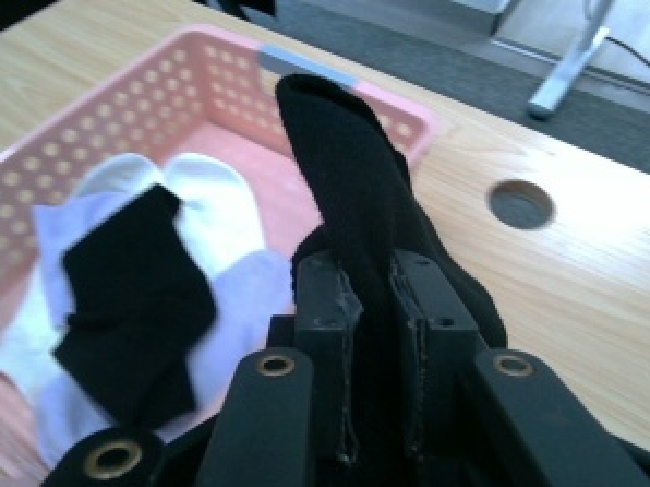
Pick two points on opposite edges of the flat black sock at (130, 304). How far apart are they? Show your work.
True size ~ 8.4 cm
Endpoints: (75, 299), (214, 312)
Size in pixels = sqrt((214 - 75)**2 + (312 - 299)**2) = 140 px
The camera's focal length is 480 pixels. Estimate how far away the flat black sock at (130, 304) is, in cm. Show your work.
Depth = focal length * true size / size in pixels = 480 * 8.4 / 140 = 28.8 cm
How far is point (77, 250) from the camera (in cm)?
29.6
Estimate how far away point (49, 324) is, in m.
0.30
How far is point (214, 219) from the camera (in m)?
0.35
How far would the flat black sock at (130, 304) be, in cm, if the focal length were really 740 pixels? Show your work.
Depth = focal length * true size / size in pixels = 740 * 8.4 / 140 = 44.4 cm
